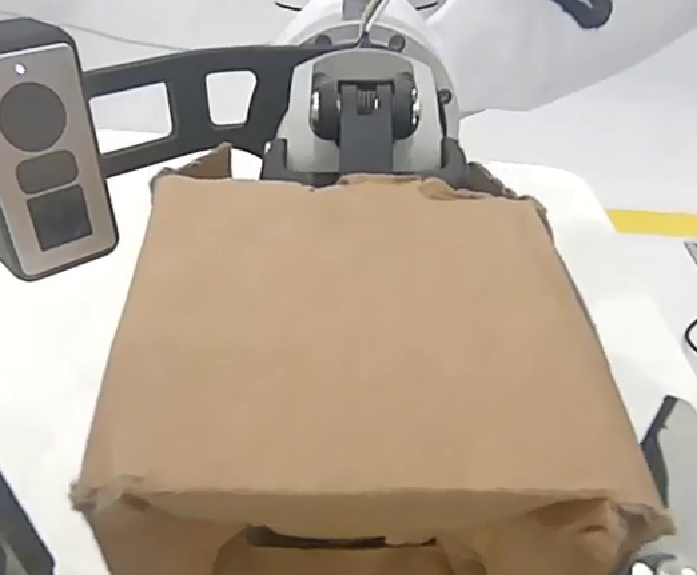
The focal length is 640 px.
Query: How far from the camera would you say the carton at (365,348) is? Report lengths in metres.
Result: It's roughly 0.099 m from the lens.
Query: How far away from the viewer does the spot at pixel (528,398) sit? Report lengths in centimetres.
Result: The spot at pixel (528,398) sits about 9.3 cm away.
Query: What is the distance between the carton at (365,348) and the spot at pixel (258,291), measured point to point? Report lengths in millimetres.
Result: Estimated: 21 mm.
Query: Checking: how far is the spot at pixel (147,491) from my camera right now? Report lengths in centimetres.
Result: Around 7.9 cm.
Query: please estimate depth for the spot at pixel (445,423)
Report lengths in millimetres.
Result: Looks like 89 mm.
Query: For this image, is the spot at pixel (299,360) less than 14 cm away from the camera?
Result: yes
